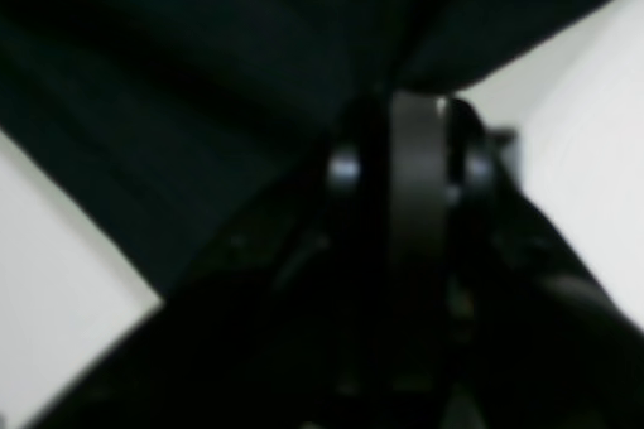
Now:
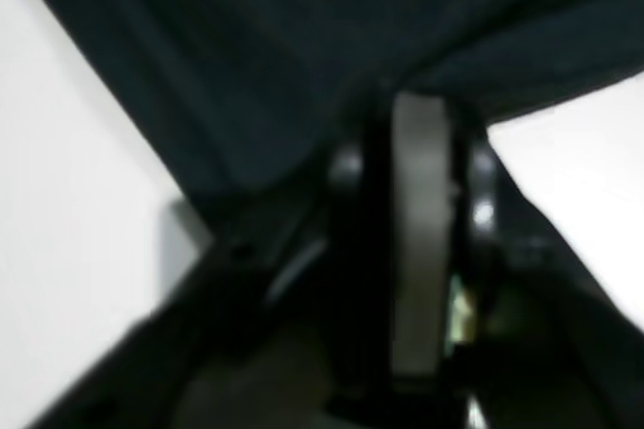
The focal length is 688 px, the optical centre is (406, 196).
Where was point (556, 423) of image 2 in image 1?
on the gripper
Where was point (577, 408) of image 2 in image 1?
on the gripper
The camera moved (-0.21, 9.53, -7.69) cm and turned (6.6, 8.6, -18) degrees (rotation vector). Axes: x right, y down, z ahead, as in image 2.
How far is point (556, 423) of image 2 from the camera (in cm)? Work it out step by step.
Match in image 1: it moves with the camera, so can't triangulate
Depth ≈ 7.3 cm
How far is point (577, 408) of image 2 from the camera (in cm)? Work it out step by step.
Match in image 1: it moves with the camera, so can't triangulate
Depth ≈ 6.8 cm
